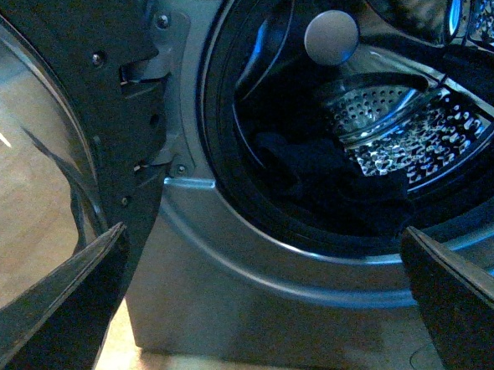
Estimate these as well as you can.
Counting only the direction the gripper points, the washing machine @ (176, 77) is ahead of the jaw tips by 8.7 inches.
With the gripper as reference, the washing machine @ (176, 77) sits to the left.
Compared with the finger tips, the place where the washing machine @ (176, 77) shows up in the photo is higher.
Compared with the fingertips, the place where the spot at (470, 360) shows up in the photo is lower.
